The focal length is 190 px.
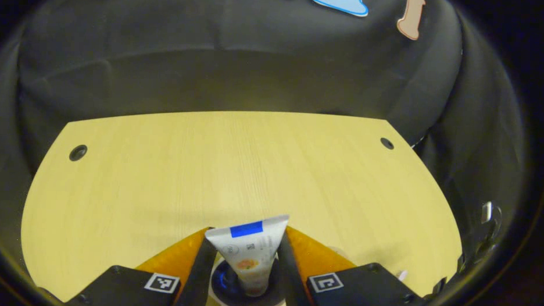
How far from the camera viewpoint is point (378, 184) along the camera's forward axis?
0.39 metres

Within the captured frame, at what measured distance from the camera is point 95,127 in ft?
1.13

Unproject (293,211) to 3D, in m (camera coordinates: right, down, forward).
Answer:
(0.040, 0.113, 0.302)

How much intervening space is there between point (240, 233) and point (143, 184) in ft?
0.86

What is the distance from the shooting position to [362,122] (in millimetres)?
618

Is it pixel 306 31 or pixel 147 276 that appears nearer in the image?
pixel 147 276

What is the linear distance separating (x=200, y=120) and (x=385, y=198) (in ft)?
1.69

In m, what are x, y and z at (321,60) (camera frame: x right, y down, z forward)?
(0.144, -0.280, 0.433)

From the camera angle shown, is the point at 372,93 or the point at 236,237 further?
the point at 372,93

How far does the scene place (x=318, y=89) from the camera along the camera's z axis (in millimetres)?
506

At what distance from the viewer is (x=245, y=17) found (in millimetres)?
311

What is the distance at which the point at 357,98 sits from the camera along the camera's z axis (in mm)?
553

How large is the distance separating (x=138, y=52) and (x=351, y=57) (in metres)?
0.58

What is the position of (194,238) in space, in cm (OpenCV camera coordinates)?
(-5.5, 7.4, 11.5)

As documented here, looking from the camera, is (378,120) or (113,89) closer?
(113,89)

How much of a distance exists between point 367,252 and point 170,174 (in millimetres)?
402

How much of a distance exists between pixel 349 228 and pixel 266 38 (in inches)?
19.38

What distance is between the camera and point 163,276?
0.195 feet

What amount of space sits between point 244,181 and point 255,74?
0.31 m

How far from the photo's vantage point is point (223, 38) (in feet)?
1.12

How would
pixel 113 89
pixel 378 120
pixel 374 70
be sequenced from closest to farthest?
pixel 113 89 < pixel 374 70 < pixel 378 120

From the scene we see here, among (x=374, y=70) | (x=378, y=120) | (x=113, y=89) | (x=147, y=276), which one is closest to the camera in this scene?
(x=147, y=276)

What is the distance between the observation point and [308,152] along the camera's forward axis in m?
0.43
